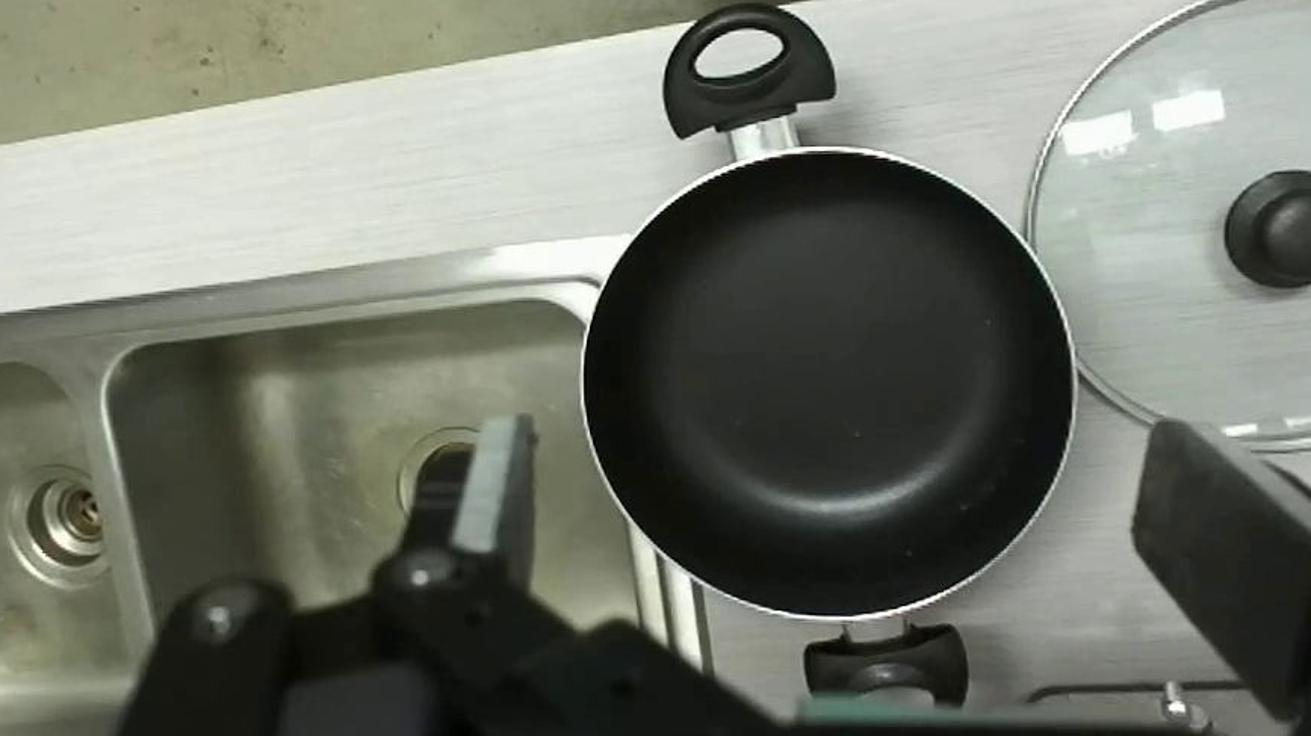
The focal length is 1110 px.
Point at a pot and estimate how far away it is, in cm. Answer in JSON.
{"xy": [835, 358], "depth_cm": 66.8}
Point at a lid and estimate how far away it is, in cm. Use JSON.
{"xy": [1180, 315], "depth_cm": 62.0}
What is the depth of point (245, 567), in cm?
92.9
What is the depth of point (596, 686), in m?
0.091
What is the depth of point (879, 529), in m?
0.673
